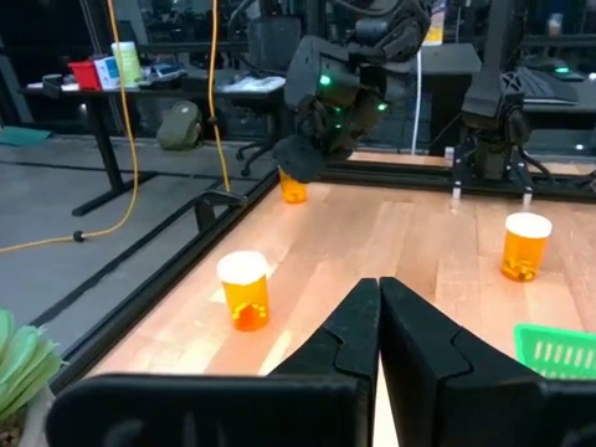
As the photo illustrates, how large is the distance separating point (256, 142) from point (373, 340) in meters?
3.654

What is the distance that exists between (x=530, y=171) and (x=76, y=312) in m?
1.912

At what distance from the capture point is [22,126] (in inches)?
185.28

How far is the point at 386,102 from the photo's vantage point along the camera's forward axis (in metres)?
0.470

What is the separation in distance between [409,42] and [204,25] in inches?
140.98

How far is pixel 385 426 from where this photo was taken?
291mm

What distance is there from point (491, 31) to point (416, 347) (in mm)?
609

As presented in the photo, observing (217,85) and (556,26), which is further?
(556,26)

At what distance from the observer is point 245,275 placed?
376 millimetres

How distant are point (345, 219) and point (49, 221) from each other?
111.05 inches

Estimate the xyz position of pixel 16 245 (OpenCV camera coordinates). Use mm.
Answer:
(-1684, 132, 2550)

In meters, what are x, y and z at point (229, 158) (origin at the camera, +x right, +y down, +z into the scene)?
(-0.602, -0.578, 3.641)

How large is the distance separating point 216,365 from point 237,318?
0.168 feet

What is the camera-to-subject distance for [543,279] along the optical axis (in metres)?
0.430

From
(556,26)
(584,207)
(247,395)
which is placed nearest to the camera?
(247,395)

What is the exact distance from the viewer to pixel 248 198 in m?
0.643

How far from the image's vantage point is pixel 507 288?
422 millimetres

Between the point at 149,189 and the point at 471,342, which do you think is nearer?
the point at 471,342

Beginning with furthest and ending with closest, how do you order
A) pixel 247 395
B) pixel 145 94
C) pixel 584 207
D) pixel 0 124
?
pixel 0 124 → pixel 145 94 → pixel 584 207 → pixel 247 395

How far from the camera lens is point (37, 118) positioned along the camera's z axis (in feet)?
15.530

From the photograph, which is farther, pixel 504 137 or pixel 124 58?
pixel 124 58

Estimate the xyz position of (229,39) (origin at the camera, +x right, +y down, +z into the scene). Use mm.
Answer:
(-583, -1584, 3511)

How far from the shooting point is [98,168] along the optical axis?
369.3cm
